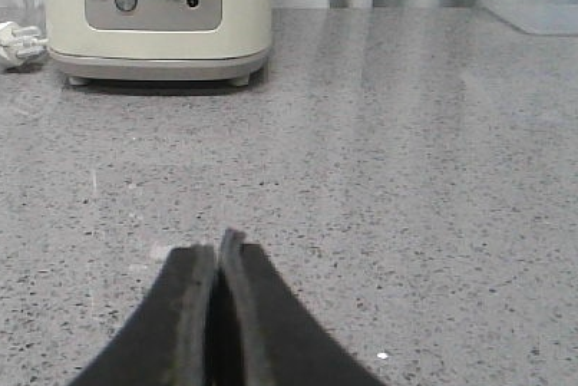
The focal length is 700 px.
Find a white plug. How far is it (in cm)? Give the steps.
Location: (7, 45)
Opposite edges: (11, 22), (11, 66)
Span in pixels = 66 - 22 = 44 px
Physical span ~ 3.2 cm
Distance from the camera = focal length * physical span / span in pixels = 700 * 3.2 / 44 = 50.9 cm
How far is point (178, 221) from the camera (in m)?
0.305
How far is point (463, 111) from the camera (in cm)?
42.7
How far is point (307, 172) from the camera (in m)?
0.349
